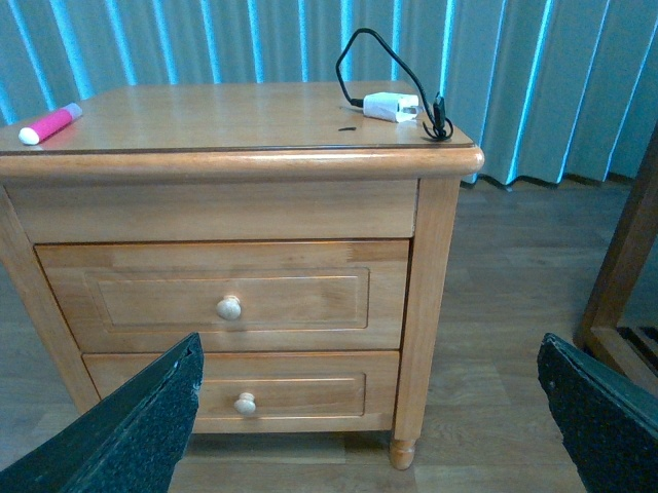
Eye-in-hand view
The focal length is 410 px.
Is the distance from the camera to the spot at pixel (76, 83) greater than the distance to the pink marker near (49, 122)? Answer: yes
